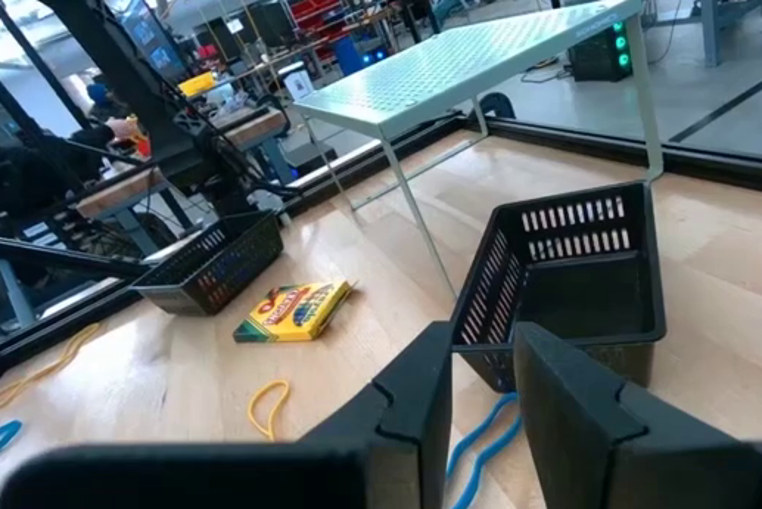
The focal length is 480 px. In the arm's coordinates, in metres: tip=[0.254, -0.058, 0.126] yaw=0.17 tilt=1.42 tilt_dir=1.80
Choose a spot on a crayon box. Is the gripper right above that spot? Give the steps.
Crayon box: at (294, 307)
Where the gripper would land: below the image
Error right in the image ≈ -0.211 m
Error up in the image ≈ 0.283 m
Image right, in the arm's axes = (cos(yaw), sin(yaw)) = (cos(0.17), sin(0.17)) = (0.986, 0.169)
Image up, in the arm's axes = (-sin(yaw), cos(yaw)) = (-0.169, 0.986)
Move = error right × image right + error up × image up = -0.211 × (0.986, 0.169) + 0.283 × (-0.169, 0.986) = (-0.256, 0.243) m
Target = tip + move = (0.254, -0.058) + (-0.256, 0.243) = (-0.002, 0.185) m
Length of the move = √((-0.256)² + 0.243²) = 0.353 m
Lined up (within 0.02 m)? 0.353 ≥ 0.02, so no
